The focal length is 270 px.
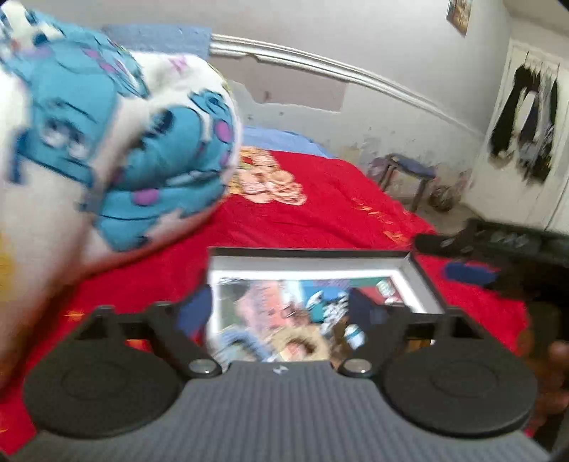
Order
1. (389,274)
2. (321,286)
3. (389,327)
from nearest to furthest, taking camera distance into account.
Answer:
(389,327) < (321,286) < (389,274)

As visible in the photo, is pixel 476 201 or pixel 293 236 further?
pixel 476 201

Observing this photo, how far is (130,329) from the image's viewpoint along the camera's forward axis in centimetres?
8.0

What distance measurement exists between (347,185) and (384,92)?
1.04 metres

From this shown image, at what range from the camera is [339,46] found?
1.07 metres

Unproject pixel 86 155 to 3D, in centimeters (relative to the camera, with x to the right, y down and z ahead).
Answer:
(-18.1, -6.6, 19.2)

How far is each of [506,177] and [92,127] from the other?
3.13m

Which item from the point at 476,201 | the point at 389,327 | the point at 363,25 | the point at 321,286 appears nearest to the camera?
the point at 389,327

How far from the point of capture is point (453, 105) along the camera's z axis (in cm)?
163.8

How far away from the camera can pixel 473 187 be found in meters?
2.38

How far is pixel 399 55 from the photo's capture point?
121.4cm

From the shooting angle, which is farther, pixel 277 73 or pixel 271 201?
pixel 277 73

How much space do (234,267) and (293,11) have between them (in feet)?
3.77

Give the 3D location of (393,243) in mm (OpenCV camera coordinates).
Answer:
(218, 35, 478)

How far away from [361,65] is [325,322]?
1.35 metres

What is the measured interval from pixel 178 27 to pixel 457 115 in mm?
2117

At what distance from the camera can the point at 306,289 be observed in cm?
34.4

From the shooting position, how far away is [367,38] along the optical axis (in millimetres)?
1086

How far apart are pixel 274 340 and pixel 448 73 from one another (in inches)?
83.29

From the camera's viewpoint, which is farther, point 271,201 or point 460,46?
point 460,46

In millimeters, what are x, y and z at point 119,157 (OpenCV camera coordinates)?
(-191, -80, 264)

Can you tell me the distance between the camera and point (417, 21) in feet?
3.59

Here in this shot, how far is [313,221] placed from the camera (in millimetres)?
487
